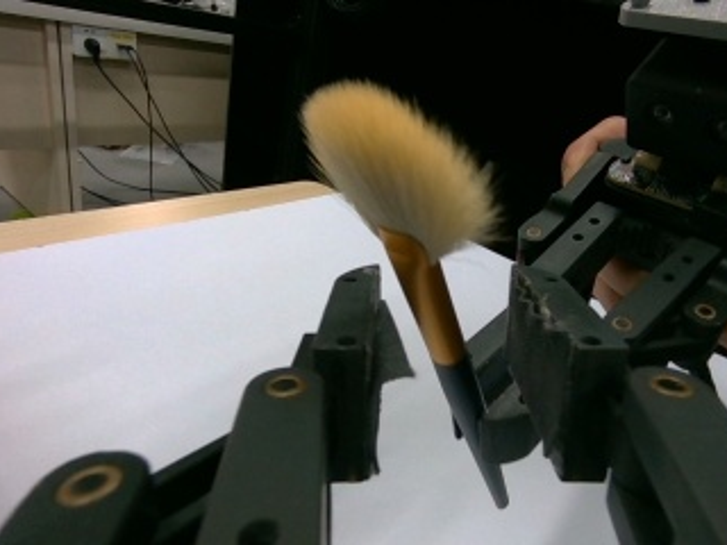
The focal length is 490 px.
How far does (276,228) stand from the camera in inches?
20.98

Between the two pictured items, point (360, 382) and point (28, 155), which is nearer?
point (360, 382)

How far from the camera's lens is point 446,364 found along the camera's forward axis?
3.73 inches

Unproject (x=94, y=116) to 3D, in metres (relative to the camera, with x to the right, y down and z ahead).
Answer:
(-0.801, -0.466, 1.543)

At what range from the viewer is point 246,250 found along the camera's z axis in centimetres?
47.5

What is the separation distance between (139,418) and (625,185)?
0.884 ft

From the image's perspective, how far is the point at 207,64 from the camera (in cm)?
167.5

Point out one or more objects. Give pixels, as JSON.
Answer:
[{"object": "makeup brush", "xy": [403, 171]}]

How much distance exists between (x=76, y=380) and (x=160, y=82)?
1540 millimetres

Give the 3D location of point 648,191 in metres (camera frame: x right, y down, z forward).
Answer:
(0.095, -0.027, 0.156)

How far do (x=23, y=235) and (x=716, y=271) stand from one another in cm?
52.5

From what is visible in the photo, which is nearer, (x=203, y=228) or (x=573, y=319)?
(x=573, y=319)

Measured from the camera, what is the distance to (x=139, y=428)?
0.910ft

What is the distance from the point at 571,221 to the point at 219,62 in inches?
69.61

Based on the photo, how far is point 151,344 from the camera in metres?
0.34

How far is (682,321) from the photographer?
12.6 centimetres

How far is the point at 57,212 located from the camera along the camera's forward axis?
1.63 metres

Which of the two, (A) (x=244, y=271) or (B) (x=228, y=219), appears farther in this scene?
(B) (x=228, y=219)
